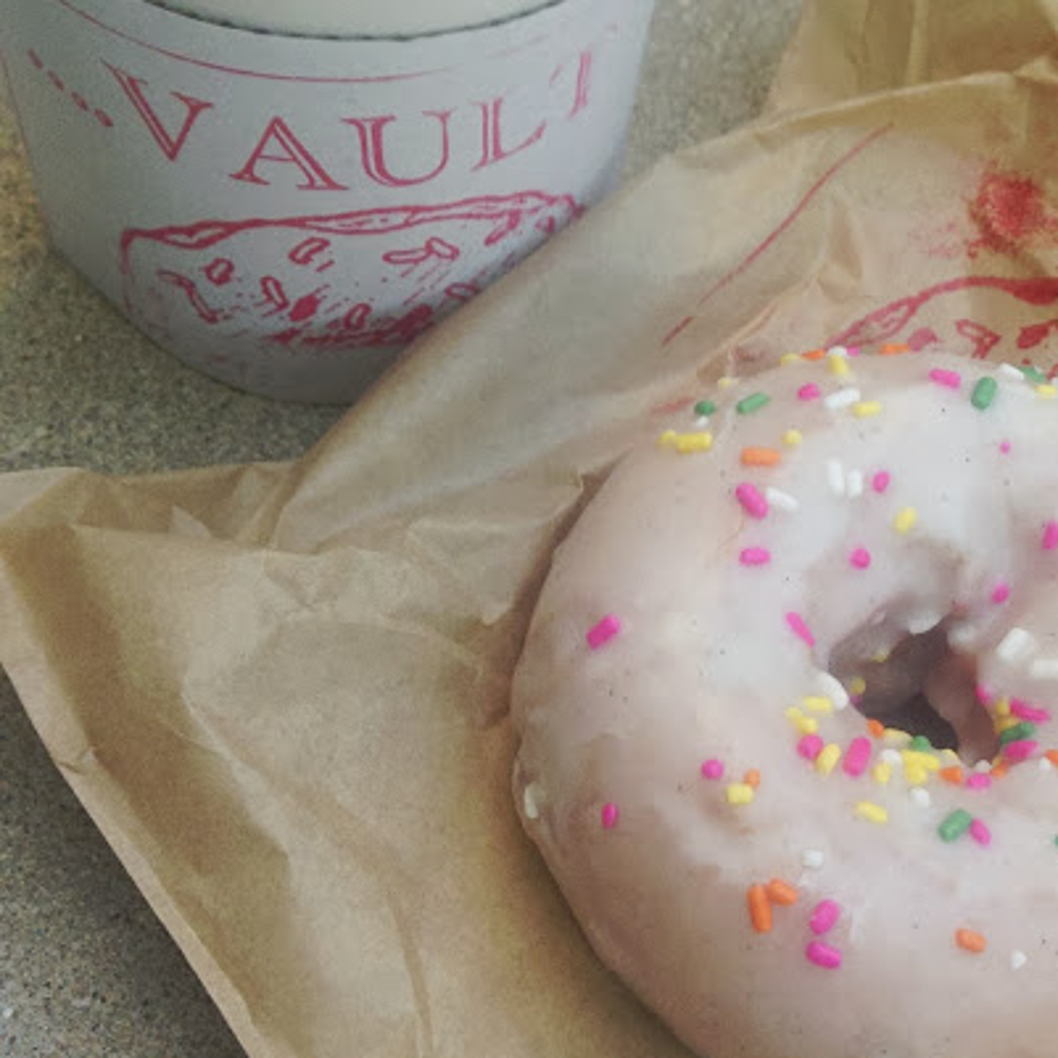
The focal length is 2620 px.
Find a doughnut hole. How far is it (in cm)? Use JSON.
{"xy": [919, 689], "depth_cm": 32.8}
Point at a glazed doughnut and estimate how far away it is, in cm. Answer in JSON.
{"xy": [916, 737], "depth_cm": 31.2}
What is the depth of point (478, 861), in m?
0.30
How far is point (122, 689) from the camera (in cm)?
29.2
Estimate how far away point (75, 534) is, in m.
0.30
